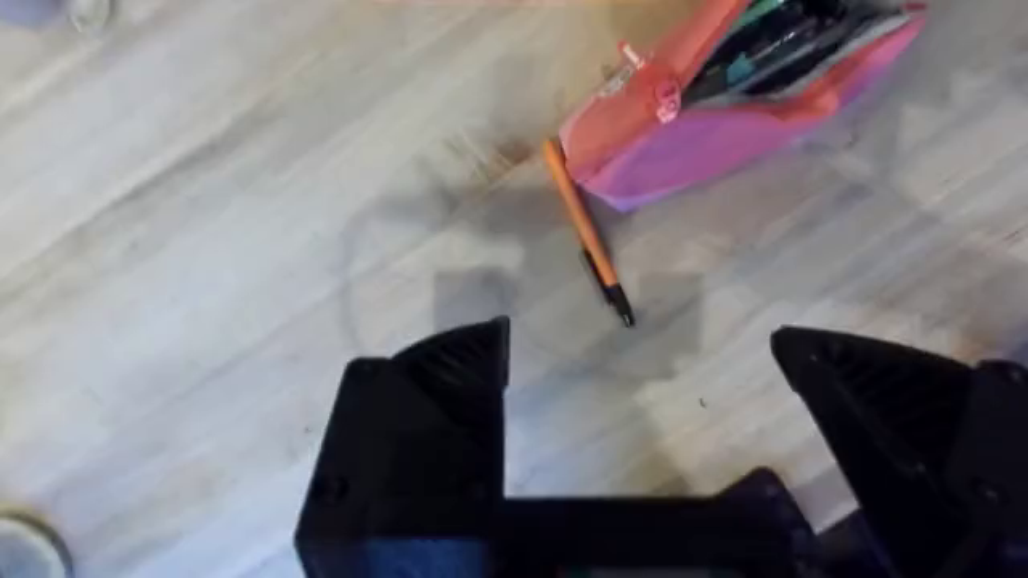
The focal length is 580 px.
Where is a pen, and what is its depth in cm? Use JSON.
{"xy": [595, 254], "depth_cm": 41.6}
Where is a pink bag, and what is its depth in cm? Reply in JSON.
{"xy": [640, 158], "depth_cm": 35.4}
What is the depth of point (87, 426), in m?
0.422
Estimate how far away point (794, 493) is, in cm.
44.2
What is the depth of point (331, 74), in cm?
41.1
